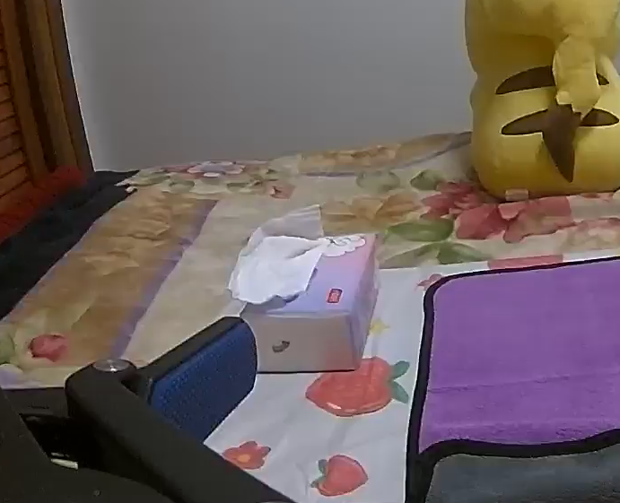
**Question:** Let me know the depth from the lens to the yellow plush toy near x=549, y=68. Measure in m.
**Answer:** about 0.79 m

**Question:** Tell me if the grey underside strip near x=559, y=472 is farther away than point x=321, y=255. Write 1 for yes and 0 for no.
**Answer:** 0

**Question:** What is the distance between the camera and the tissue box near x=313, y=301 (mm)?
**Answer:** about 528 mm

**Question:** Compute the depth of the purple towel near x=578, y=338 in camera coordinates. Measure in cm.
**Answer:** about 50 cm

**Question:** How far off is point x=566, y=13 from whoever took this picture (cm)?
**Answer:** about 73 cm

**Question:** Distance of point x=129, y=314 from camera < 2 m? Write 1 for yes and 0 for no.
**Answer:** 1

